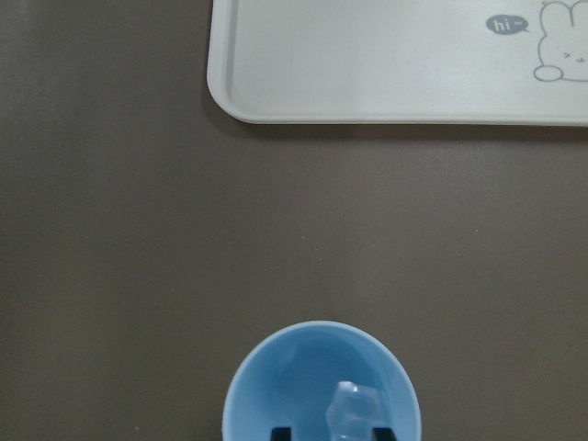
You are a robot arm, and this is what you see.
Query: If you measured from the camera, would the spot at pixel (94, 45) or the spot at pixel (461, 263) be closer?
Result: spot at pixel (461, 263)
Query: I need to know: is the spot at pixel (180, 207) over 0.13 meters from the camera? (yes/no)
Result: yes
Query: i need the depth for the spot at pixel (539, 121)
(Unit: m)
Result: 0.269
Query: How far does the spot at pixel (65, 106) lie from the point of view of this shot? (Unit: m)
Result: 0.294
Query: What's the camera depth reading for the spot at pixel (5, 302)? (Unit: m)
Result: 0.264
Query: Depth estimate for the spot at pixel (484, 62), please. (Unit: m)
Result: 0.286
